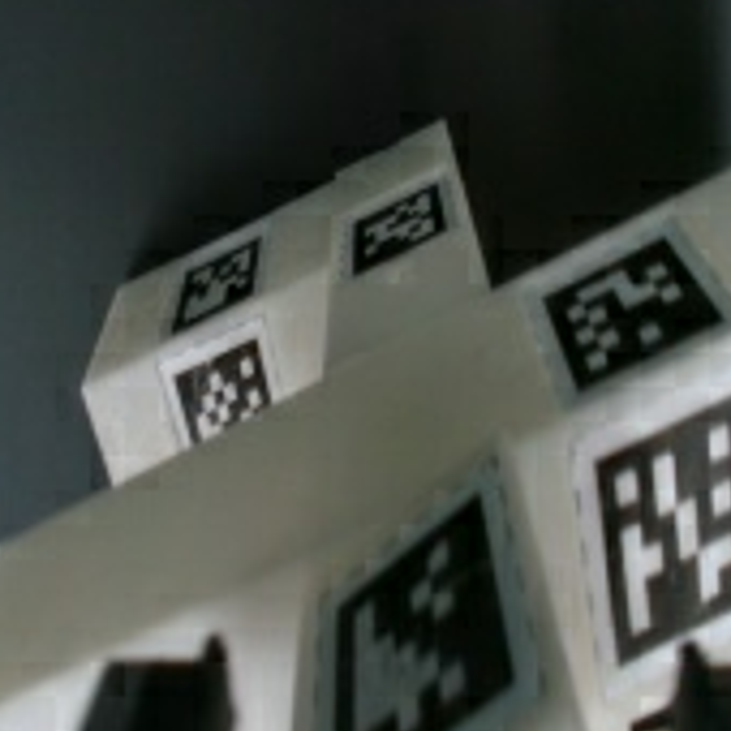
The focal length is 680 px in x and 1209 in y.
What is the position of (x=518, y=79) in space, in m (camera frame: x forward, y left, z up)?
(0.173, -0.040, 0.042)

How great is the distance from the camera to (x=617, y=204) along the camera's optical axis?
0.181m

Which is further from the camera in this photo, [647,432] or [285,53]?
[285,53]

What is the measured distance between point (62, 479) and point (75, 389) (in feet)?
0.056

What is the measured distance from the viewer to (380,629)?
0.079m

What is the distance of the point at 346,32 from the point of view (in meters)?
0.170

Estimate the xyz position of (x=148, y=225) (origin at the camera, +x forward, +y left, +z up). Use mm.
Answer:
(181, 57, 21)

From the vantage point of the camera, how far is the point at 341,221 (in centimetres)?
16.0

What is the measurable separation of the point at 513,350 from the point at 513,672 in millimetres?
40

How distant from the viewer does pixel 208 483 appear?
0.358 ft

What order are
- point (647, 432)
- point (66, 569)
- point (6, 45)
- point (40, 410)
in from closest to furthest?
point (647, 432)
point (66, 569)
point (6, 45)
point (40, 410)

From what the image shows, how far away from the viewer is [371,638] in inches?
3.13

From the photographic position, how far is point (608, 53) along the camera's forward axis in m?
0.172

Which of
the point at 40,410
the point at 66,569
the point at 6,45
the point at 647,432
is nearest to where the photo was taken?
the point at 647,432

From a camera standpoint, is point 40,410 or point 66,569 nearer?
point 66,569

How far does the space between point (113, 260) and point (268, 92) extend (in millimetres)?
49

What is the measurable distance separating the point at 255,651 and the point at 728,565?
2.54 inches

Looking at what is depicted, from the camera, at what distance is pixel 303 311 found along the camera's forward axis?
0.156m

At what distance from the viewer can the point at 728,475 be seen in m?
0.088

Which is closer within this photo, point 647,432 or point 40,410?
point 647,432

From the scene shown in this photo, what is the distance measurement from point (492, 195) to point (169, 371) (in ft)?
0.282

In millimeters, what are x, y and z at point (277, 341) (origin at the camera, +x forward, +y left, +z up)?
(158, 20, 3)

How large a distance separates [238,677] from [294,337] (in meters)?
0.070
